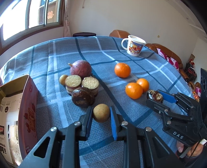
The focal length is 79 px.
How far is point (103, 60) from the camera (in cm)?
27.2
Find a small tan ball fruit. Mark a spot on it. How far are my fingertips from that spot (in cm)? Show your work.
Where the fingertips would meet: pixel (101, 109), depth ~ 13.1 cm
Small tan ball fruit: pixel (101, 113), depth ~ 10.2 cm
Forward = object depth - fingertip depth = 10.2 - 13.1 = -2.9 cm
Right of the fingertips ~ 0.0 cm
Down from the fingertips ~ -0.2 cm
Straight-line distance = sqrt(forward**2 + right**2 + down**2) = sqrt((-2.9)**2 + 0.0**2 + (-0.2)**2) = 2.9 cm
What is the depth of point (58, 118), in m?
0.12
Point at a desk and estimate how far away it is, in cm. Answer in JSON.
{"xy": [149, 67], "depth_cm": 31.1}
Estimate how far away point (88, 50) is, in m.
0.32
